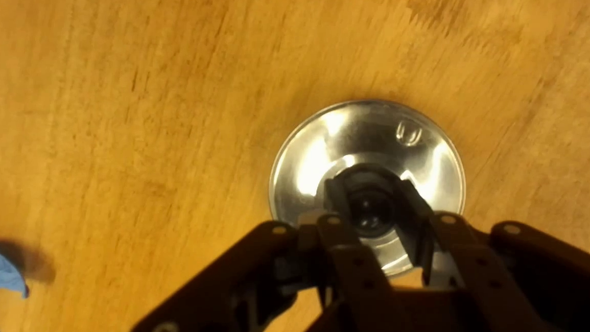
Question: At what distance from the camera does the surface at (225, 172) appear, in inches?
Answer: 8.2 inches

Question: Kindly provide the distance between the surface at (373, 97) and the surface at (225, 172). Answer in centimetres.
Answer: 8.9 centimetres

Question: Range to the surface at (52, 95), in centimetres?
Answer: 20.1 centimetres

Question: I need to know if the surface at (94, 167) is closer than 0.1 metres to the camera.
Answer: no

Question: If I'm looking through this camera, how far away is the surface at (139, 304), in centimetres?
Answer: 23.6 centimetres

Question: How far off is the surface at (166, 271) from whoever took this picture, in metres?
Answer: 0.228 metres

